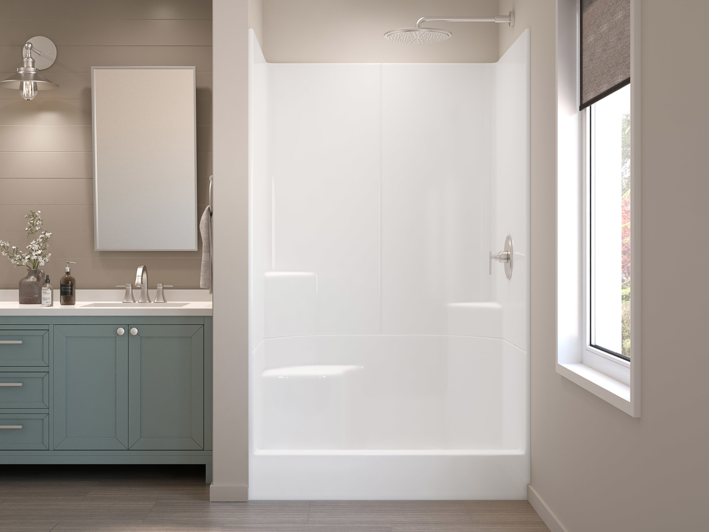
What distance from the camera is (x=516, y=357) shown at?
2.60 m

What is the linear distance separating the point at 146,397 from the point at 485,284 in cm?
174

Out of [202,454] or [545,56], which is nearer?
[545,56]

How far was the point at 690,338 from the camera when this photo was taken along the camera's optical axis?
133 centimetres

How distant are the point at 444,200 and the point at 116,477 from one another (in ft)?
6.97

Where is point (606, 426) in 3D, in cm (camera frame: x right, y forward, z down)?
(76, 176, 48)

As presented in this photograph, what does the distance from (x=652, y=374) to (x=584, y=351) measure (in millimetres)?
618

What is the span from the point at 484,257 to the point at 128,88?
208 centimetres

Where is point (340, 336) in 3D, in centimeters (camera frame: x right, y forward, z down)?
(-7, 307, 37)

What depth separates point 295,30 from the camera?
2947 mm

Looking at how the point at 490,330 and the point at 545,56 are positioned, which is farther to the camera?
the point at 490,330

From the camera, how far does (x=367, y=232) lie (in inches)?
120

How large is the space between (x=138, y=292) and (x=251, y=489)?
4.26 ft

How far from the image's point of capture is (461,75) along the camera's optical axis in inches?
118

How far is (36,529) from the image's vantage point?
2.30m

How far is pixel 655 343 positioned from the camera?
1.47 meters

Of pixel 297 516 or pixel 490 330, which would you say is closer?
pixel 297 516

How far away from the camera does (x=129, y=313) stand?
273cm

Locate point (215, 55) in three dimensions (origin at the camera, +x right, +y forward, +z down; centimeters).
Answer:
(-59, 249, -90)

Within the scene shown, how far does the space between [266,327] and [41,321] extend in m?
1.05

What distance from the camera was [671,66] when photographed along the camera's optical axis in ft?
4.56
